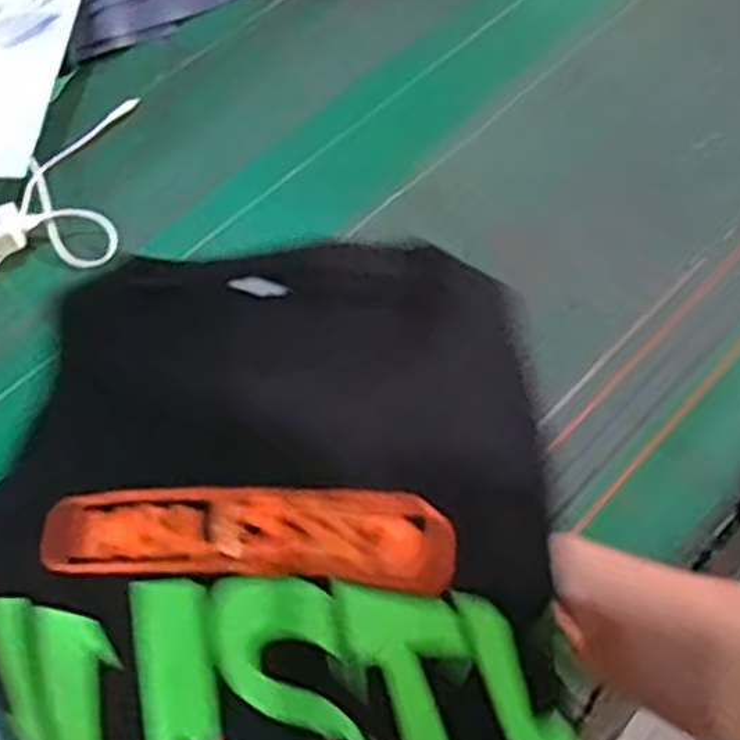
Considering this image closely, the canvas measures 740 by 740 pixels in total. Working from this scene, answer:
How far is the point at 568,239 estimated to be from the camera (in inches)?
30.90

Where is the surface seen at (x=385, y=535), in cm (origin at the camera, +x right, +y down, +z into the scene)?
(0.4, 5.5, 31.8)

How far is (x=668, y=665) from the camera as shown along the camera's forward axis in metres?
0.460

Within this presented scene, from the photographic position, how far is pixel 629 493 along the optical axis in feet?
2.206

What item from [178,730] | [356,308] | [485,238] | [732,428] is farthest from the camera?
[485,238]

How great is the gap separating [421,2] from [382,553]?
2.566 ft

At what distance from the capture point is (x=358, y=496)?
0.322 meters

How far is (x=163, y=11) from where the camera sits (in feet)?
2.868

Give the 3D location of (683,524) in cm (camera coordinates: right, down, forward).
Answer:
(21.2, 10.2, 67.3)

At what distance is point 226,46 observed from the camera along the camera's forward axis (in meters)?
0.891

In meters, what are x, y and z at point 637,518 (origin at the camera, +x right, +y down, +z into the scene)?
(0.182, 0.099, 0.672)

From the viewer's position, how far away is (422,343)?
0.366 meters

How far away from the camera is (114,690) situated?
1.060 ft

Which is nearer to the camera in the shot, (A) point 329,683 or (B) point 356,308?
(A) point 329,683

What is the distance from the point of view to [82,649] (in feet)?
1.055

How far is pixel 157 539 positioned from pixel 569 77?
618 mm

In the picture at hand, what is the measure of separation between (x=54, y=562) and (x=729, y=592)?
0.321 m

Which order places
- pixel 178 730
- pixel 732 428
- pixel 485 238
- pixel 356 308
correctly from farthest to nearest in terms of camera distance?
pixel 485 238
pixel 732 428
pixel 356 308
pixel 178 730

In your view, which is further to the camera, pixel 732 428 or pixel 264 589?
pixel 732 428

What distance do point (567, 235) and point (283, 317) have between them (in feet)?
1.552

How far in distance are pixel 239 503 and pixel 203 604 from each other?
38 millimetres

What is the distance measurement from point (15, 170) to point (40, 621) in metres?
0.537

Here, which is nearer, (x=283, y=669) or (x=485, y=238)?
(x=283, y=669)
